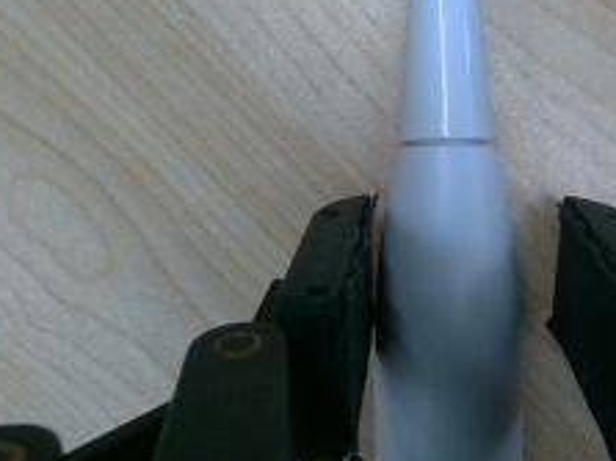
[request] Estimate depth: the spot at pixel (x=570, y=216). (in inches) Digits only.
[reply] 3.3
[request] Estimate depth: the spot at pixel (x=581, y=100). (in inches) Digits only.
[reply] 4.0
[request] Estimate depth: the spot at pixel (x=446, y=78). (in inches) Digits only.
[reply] 3.1
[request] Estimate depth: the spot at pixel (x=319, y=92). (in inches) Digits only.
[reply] 4.4
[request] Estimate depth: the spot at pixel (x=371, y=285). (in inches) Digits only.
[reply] 3.4
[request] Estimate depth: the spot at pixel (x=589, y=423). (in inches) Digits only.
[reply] 4.2
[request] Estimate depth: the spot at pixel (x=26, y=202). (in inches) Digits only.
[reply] 4.9
